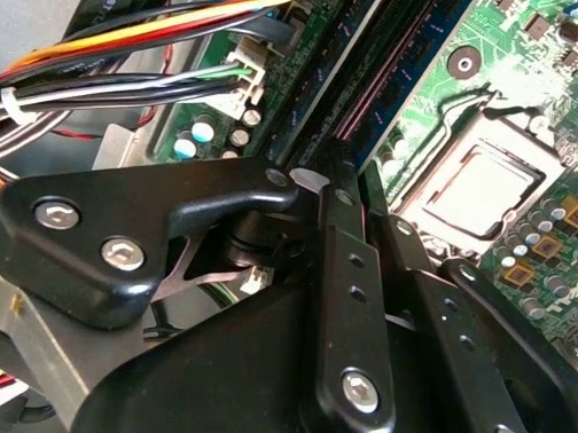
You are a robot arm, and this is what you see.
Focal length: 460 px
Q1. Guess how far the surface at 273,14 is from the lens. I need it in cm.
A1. It's about 12.7 cm away.

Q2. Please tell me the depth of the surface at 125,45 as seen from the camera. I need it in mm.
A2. Looks like 105 mm.

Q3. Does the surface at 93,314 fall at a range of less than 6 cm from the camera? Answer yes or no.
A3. No.

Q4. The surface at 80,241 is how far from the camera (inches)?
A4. About 2.9 in from the camera.

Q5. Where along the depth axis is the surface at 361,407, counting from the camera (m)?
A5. The camera is 0.066 m from the surface at 361,407.

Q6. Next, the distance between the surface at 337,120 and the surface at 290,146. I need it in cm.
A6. 1.9 cm

